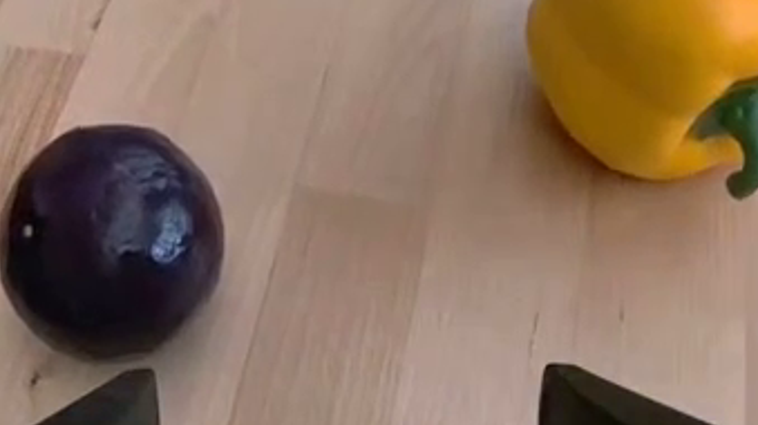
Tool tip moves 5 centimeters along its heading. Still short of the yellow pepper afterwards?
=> Yes.
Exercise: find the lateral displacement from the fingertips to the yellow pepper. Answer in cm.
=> Right by 9.5 centimeters.
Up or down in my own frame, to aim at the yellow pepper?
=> Up.
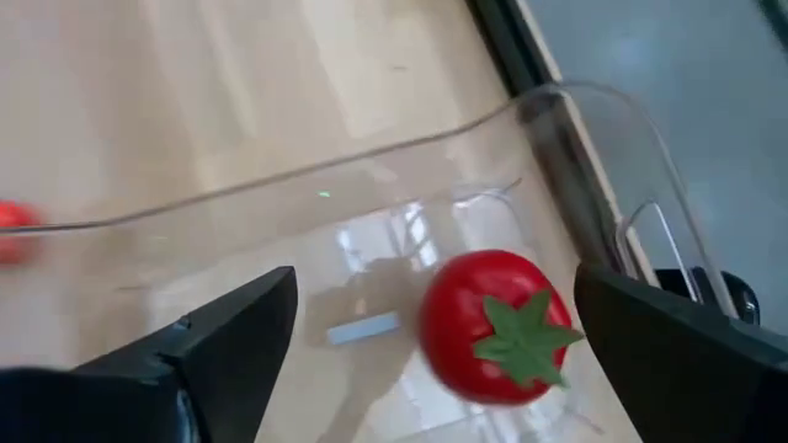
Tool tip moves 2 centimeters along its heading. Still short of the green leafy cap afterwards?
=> Yes.
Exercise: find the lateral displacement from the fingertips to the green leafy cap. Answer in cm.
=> Right by 4.4 centimeters.
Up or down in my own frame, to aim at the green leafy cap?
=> Down.
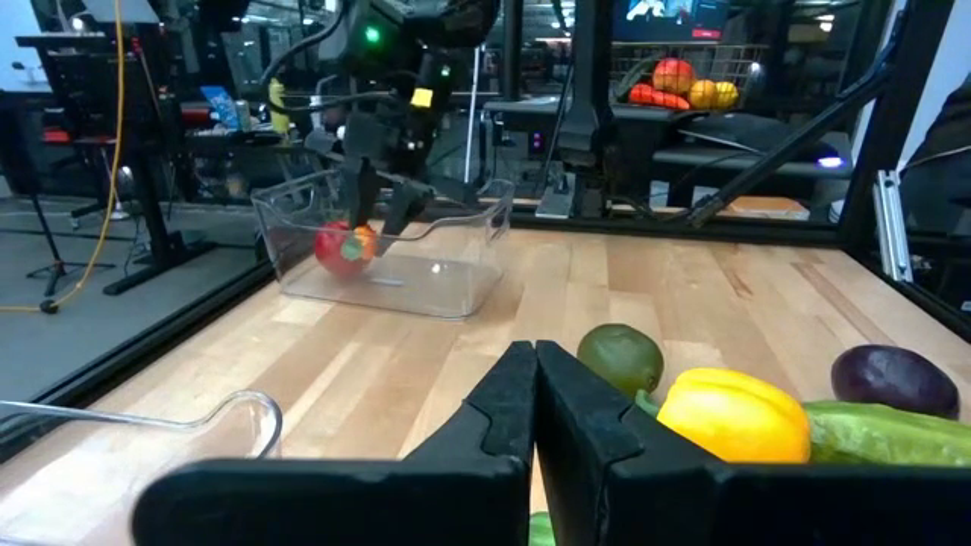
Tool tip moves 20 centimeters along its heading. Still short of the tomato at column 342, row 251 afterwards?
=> Yes.
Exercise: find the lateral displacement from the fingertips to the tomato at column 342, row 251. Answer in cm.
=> Left by 16.0 centimeters.
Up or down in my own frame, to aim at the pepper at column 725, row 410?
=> Down.
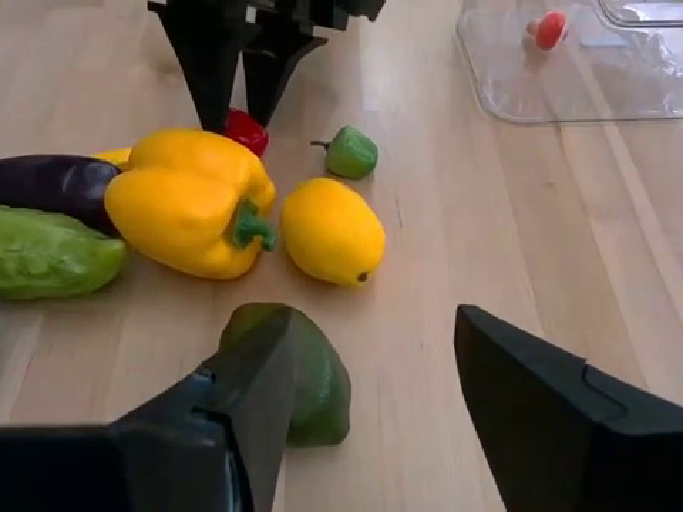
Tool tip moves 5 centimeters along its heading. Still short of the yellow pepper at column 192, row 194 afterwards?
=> Yes.
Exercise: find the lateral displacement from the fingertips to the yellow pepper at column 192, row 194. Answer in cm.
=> Left by 7.6 centimeters.
